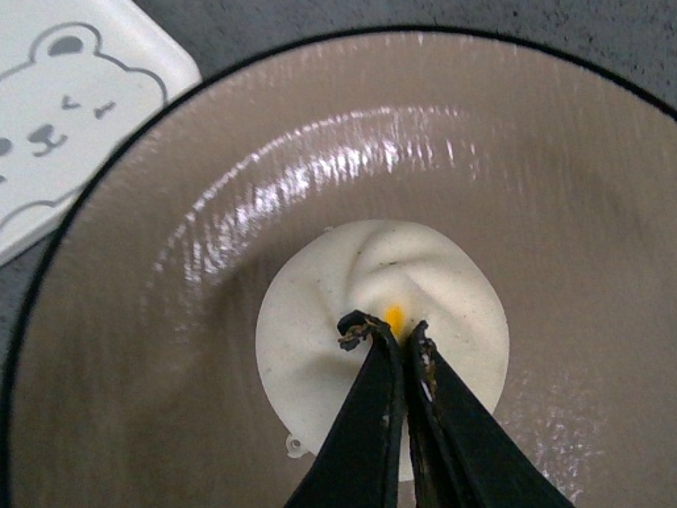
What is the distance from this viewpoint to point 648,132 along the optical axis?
0.524ft

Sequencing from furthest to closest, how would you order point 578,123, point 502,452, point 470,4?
1. point 470,4
2. point 578,123
3. point 502,452

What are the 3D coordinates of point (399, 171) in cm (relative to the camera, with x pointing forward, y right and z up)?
(18.2, 2.1, 2.9)

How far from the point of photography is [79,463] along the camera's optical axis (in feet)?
0.440

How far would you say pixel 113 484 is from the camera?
13.5cm

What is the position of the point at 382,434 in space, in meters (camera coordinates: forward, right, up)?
(0.071, 0.006, -0.024)

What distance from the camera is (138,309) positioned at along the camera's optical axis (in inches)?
6.20

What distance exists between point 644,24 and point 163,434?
0.267 meters

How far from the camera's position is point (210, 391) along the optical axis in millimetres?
158

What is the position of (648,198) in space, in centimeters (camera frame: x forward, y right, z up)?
(15.9, 9.5, 1.7)

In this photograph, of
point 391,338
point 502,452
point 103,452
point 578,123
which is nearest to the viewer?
point 502,452

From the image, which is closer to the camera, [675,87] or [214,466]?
[214,466]

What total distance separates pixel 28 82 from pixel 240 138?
14.6 cm

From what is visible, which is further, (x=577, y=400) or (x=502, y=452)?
(x=577, y=400)

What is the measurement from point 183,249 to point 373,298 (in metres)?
0.087

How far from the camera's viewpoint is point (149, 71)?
248 millimetres

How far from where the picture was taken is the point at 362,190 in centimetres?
18.1

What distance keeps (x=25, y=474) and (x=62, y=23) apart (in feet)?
0.753

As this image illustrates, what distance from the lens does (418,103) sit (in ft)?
0.587

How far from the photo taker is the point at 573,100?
167mm

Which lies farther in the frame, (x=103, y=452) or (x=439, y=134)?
(x=439, y=134)

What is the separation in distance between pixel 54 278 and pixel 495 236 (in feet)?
0.444

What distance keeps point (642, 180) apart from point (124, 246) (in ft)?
0.523
